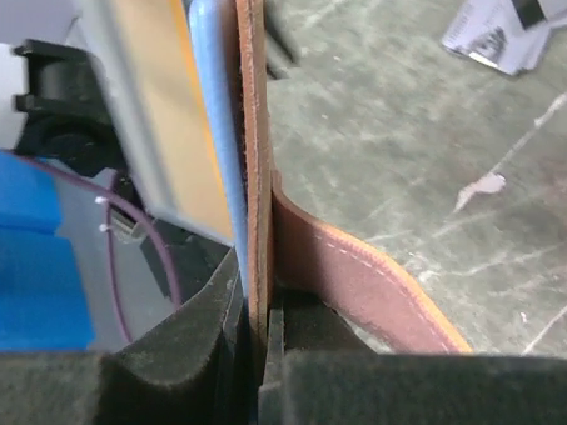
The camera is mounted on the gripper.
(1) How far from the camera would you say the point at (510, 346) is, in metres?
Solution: 0.292
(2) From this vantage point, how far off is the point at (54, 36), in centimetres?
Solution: 69.2
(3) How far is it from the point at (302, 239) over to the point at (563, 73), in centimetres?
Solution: 24.8
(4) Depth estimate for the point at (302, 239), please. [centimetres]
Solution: 11.1
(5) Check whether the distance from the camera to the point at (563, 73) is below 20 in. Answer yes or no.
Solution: yes
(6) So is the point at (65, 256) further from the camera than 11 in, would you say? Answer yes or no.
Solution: yes
